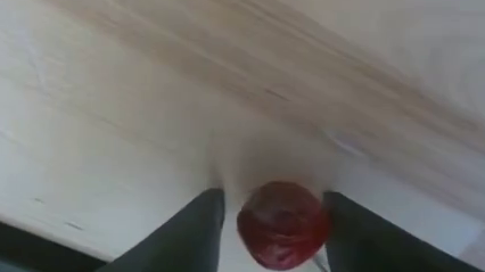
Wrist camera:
Splitting the picture with one vertical line so the small red berry at (281,225) and the dark rail at (15,269) land on different sides, which side gets the dark rail at (15,269): right or left?
(A) left
(B) right
A
Does a push to the left in the image carry the small red berry at (281,225) away from or toward the dark rail at (15,269)?
(A) away from
(B) toward
B
